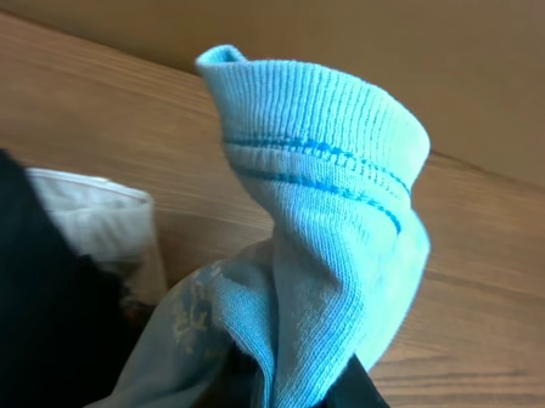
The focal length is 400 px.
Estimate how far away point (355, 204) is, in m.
0.087
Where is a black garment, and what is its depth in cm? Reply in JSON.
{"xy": [17, 339], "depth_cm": 25.5}
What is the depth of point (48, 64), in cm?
42.5
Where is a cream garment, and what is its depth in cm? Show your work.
Location: (101, 211)
Endpoints: (42, 169), (162, 262)
Size in pixels = √((162 - 42)² + (262 - 169)²) = 152 px
True size ≈ 11.6 cm
Distance = focal length · true size / size in pixels = 400 · 11.6 / 152 = 30.5 cm
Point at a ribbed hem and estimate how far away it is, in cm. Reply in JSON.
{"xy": [290, 103], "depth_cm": 8.4}
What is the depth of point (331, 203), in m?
0.086
